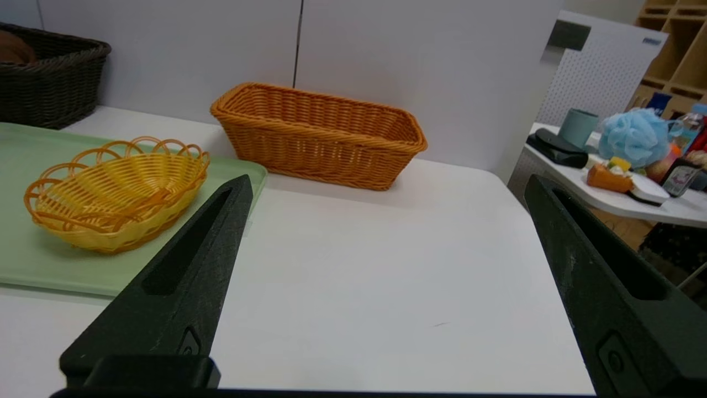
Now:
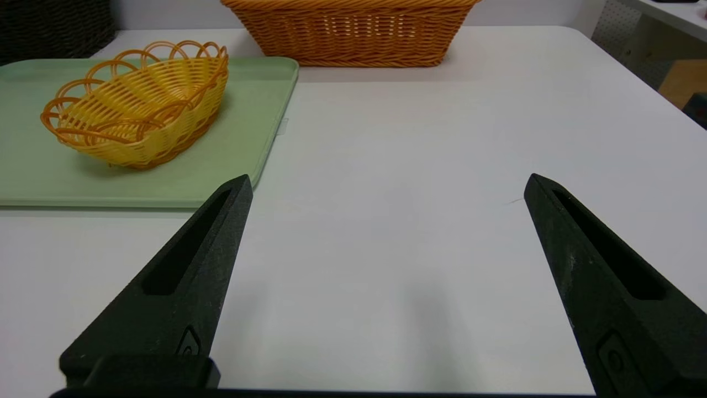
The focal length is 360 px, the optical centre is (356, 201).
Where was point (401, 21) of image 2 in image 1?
[360, 153]
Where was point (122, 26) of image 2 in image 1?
[103, 103]
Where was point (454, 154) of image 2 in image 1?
[392, 276]
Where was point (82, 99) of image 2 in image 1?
[63, 181]
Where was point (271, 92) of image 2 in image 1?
hidden
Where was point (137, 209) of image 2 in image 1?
[95, 295]
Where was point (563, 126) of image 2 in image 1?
[480, 260]
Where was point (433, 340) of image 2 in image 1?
out of view
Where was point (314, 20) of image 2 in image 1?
[287, 140]
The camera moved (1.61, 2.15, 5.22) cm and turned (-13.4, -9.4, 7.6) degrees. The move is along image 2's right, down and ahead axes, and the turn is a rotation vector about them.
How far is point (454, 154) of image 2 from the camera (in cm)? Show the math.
Match in image 1: (392, 276)
Lens distortion: small
Corrected for the turn = (392, 276) rotated by (13.4, 9.4, -7.6) degrees = (456, 182)
Shift in y = 182 − 154 = 28 px
Pixels from centre = 182 − 201 = -19 px
Depth = (focal length × move down − pixels from centre × move ahead) / shift = (360 × 2.15 − (-19) × 5.22) / 28 = (774 − (-99.18)) / 28 = 873.18 / 28 = 31.2 cm
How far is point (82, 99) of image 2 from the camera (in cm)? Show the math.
Match in image 1: (63, 181)
Lens distortion: small
Corrected for the turn = (63, 181) rotated by (13.4, 9.4, -7.6) degrees = (139, 134)
Shift in x = 139 − 82 = 57 px
Pixels from centre = 139 − 356 = -217 px
Depth = (focal length × move right − pixels from centre × move ahead) / shift = (360 × 1.61 − (-217) × 5.22) / 57 = (579.6 − (-1132.74)) / 57 = 1712.34 / 57 = 30.0 cm
